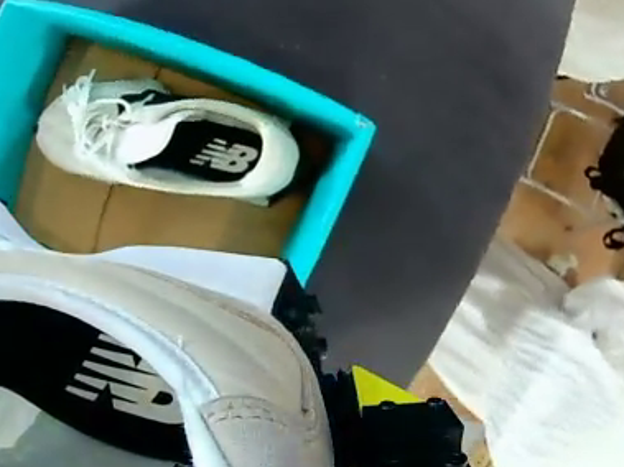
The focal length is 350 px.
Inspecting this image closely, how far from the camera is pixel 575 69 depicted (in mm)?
673

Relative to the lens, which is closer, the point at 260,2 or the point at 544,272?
the point at 260,2

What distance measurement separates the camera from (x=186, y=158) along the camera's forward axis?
307mm

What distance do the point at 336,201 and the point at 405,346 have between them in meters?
0.278

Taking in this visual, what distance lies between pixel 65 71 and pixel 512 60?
56.2 centimetres

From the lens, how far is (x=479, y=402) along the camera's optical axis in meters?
0.575

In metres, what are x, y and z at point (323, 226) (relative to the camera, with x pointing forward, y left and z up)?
(0.240, -0.008, 0.005)

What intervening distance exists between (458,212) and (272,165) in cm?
25.3

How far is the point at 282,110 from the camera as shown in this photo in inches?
12.23

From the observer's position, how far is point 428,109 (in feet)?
1.200

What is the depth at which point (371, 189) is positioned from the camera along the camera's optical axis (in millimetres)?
381

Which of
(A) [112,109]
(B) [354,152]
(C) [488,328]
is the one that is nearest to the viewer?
(B) [354,152]

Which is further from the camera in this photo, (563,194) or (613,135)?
(563,194)

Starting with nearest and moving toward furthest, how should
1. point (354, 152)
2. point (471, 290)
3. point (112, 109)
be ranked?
point (354, 152)
point (112, 109)
point (471, 290)

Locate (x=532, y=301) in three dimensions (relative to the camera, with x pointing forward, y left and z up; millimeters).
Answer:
(553, -414, -129)

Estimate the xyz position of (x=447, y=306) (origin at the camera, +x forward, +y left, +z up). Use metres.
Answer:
(0.424, -0.175, -0.096)

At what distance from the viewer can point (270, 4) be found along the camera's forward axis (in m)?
0.325

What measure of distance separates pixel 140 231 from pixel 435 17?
16.80 inches

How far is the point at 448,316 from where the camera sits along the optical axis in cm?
42.7

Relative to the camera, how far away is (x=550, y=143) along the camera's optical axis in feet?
3.816

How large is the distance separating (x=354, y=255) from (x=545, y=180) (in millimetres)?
1240

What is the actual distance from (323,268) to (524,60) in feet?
1.260
